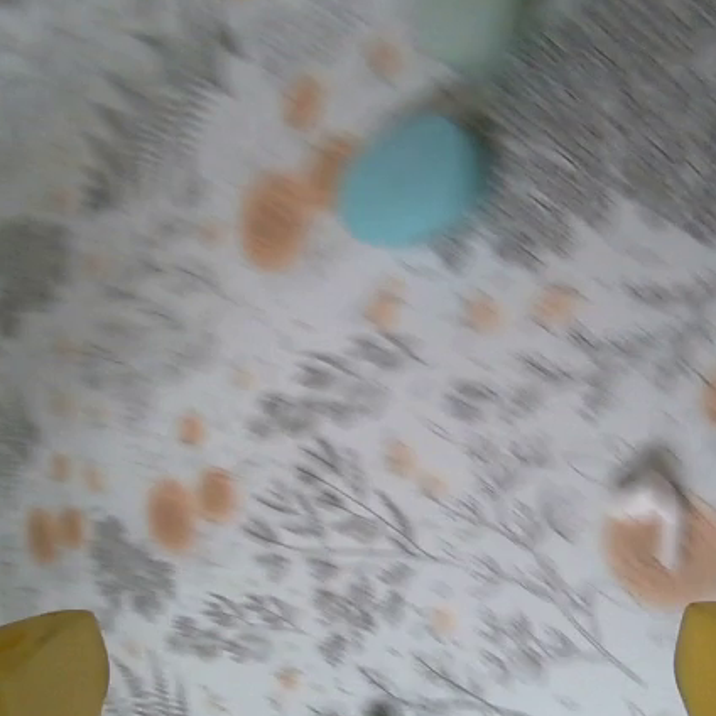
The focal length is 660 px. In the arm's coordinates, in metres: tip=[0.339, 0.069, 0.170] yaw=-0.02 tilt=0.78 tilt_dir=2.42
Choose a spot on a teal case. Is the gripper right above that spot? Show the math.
Teal case: pixel (412, 176)
Where the gripper would land: (667, 503)
Gap right in the picture ≈ -0.076 m
Gap up in the picture ≈ 0.116 m
Picture right, in the arm's axes = (cos(yaw), sin(yaw)) = (cos(-0.02), sin(-0.02)) = (1.000, -0.020)
Picture up, in the arm's axes = (-sin(yaw), cos(yaw)) = (0.020, 1.000)
Move = gap right × picture right + gap up × picture up = -0.076 × (1.000, -0.020) + 0.116 × (0.020, 1.000) = (-0.074, 0.118) m
Target = tip + move = (0.339, 0.069) + (-0.074, 0.118) = (0.265, 0.187) m
Distance to move = √((-0.074)² + 0.118²) = 0.139 m
Lined up (within 0.02 m)? 0.139 ≥ 0.02, so no
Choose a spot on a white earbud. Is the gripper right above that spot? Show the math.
White earbud: pixel (654, 497)
Where the gripper would land: (667, 503)
Gap right in the picture ≈ -0.005 m
Gap up in the picture ≈ 0.002 m
Picture right, in the arm's axes = (cos(yaw), sin(yaw)) = (cos(-0.02), sin(-0.02)) = (1.000, -0.020)
Picture up, in the arm's axes = (-sin(yaw), cos(yaw)) = (0.020, 1.000)
Move = gap right × picture right + gap up × picture up = -0.005 × (1.000, -0.020) + 0.002 × (0.020, 1.000) = (-0.005, 0.002) m
Target = tip + move = (0.339, 0.069) + (-0.005, 0.002) = (0.334, 0.071) m
Distance to move = √((-0.005)² + 0.002²) = 0.005 m
Lined up (within 0.02 m)? 0.005 < 0.02, so yes
